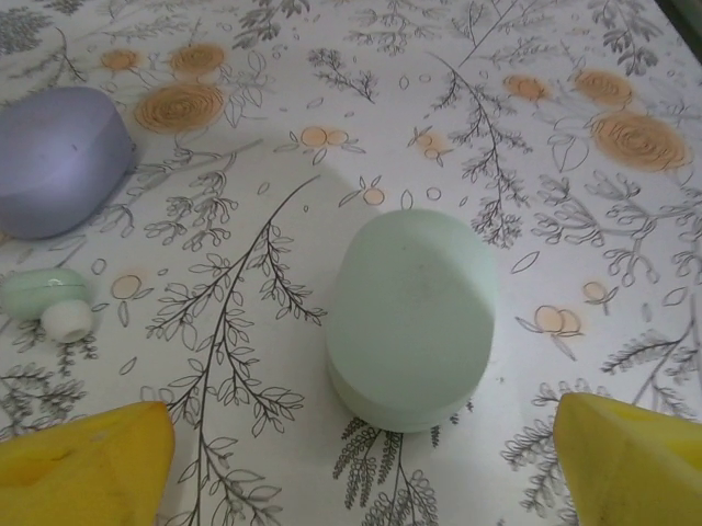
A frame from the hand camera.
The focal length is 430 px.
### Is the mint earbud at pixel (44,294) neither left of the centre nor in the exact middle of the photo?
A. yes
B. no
B. no

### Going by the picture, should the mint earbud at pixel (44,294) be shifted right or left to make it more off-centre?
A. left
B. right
A. left

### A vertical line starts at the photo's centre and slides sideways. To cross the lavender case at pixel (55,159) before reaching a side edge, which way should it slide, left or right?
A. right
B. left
B. left

